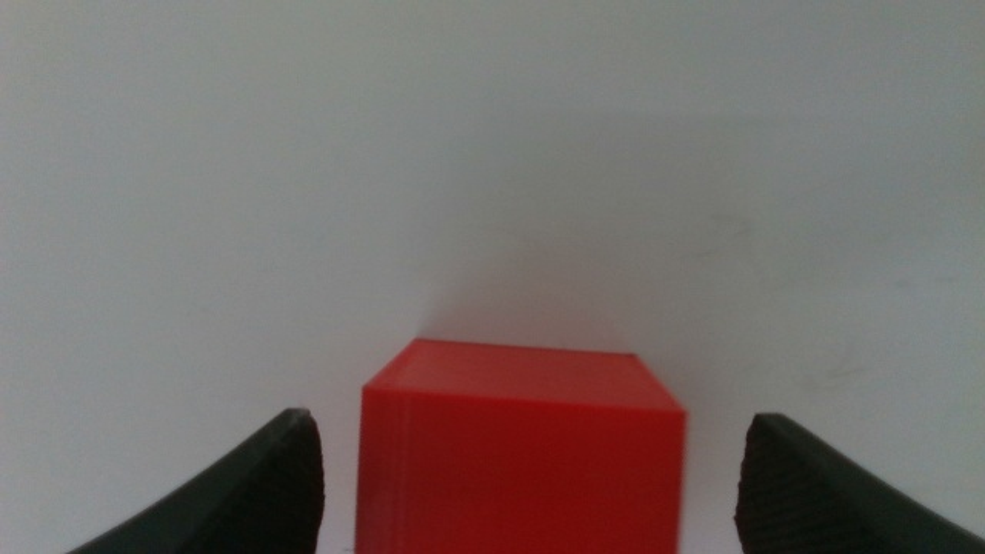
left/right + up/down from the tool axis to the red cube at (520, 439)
Left 0.1 in, up 0.5 in
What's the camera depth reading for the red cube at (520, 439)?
4.1 in
